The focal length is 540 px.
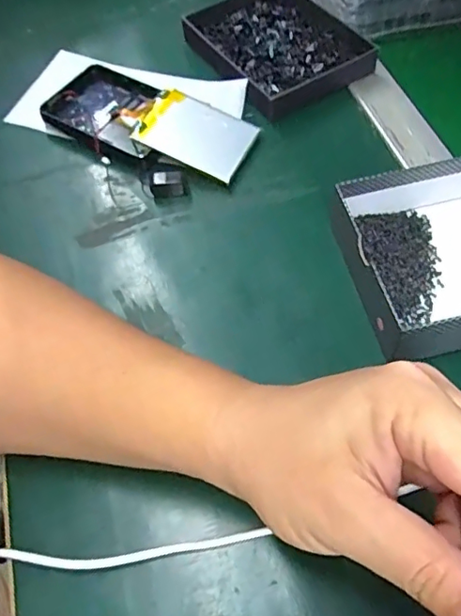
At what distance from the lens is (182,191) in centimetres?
38.9

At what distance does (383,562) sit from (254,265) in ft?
0.687

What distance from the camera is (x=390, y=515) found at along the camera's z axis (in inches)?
7.32

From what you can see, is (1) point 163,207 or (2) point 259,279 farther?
(1) point 163,207

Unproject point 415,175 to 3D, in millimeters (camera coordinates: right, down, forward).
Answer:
(120, -86, 343)

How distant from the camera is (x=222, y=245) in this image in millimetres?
367

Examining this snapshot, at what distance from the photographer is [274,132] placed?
1.399 ft

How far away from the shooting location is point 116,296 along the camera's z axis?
13.86 inches

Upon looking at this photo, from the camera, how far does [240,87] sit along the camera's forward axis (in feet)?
1.384

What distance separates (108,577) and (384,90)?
403 mm

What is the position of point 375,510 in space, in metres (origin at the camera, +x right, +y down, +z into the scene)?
(0.049, 0.069, 0.188)

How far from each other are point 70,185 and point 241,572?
0.930 feet

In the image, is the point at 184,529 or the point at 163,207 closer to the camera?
the point at 184,529

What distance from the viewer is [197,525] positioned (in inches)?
10.71

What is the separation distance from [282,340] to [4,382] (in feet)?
0.496

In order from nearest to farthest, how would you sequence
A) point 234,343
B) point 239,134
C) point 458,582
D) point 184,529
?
point 458,582, point 184,529, point 234,343, point 239,134

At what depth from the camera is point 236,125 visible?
41.4 centimetres

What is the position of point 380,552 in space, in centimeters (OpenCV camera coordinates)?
(5.0, 8.0, 18.2)

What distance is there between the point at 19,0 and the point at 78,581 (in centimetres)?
53.2

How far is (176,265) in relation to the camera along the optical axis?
358 millimetres

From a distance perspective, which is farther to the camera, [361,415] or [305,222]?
[305,222]

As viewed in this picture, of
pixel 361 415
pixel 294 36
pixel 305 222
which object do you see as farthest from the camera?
pixel 294 36

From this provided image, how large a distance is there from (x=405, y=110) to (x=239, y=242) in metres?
0.189
